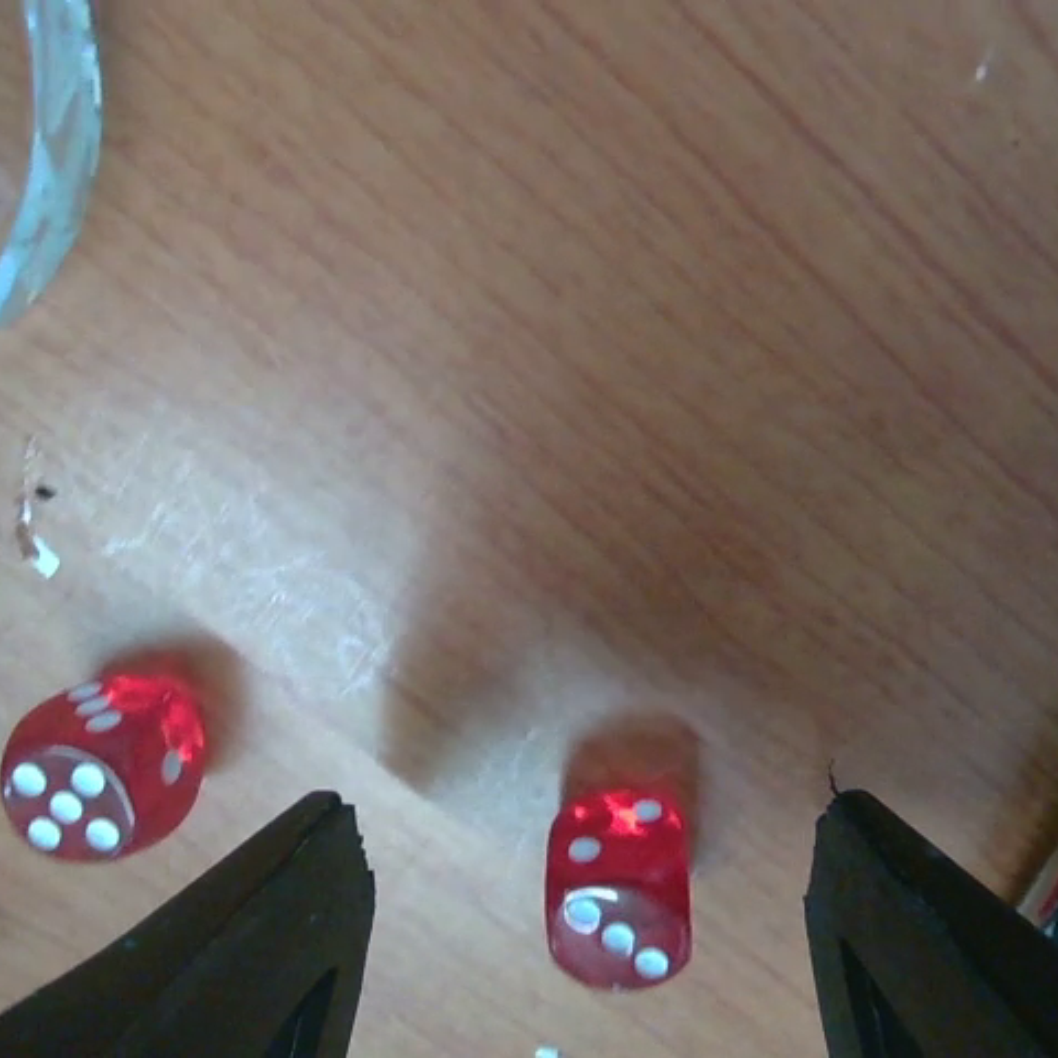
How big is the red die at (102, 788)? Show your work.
Actual size ≈ 2.1 cm
Edge pixels: (102, 677), (102, 858)
Size in pixels = 858 - 677 = 181 px
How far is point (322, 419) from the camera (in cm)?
9.3
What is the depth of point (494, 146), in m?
0.083
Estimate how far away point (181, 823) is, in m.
0.101
